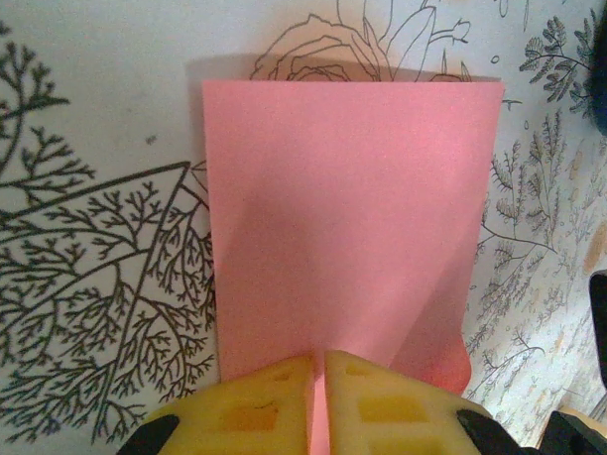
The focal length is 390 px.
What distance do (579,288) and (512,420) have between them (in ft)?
0.323

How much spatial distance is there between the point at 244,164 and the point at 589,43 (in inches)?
6.32

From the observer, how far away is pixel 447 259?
0.120 metres

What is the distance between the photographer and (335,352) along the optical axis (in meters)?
0.088

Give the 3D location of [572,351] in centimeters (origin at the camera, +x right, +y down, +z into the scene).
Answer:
(21.3, 9.8, 29.9)

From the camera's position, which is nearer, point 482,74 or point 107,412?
point 107,412

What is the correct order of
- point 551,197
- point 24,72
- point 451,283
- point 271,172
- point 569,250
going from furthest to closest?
point 569,250, point 551,197, point 451,283, point 271,172, point 24,72

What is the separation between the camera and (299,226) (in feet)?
0.252

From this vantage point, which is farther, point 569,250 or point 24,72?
point 569,250

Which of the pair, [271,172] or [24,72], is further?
[271,172]

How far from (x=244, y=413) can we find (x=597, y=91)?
0.187m

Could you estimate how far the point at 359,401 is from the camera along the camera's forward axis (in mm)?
69

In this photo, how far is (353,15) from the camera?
0.238ft

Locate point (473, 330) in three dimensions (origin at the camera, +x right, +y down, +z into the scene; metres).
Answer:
(0.069, 0.042, 0.154)

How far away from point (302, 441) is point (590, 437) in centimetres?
12.7

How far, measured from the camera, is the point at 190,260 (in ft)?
0.214

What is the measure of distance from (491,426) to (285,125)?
5.9 centimetres

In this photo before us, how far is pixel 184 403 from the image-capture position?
0.224ft

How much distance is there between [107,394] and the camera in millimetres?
62

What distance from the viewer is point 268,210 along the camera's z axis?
7.1cm

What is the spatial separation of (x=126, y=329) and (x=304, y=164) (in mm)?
42

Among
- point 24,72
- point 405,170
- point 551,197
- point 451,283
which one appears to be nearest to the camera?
point 24,72

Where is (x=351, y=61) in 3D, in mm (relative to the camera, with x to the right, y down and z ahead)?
(9, -32, 75)
